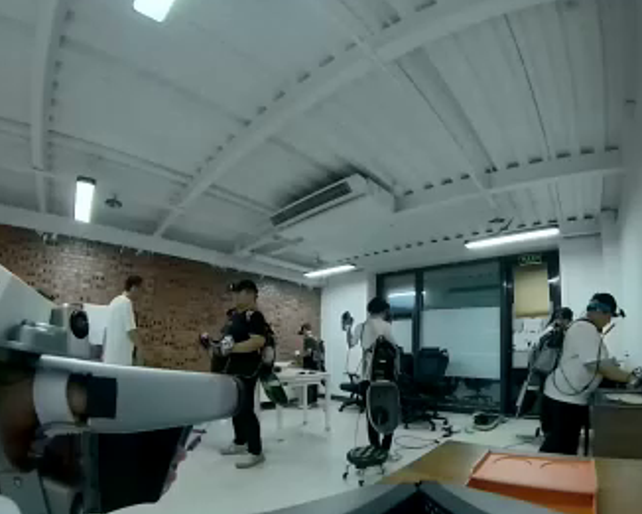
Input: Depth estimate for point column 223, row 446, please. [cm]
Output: 299.6
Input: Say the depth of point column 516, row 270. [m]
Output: 3.881
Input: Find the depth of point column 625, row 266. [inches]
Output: 82.2
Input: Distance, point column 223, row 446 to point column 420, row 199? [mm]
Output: 3544
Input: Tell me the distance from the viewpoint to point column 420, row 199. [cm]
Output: 333.4
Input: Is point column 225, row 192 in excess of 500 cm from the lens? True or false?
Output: False
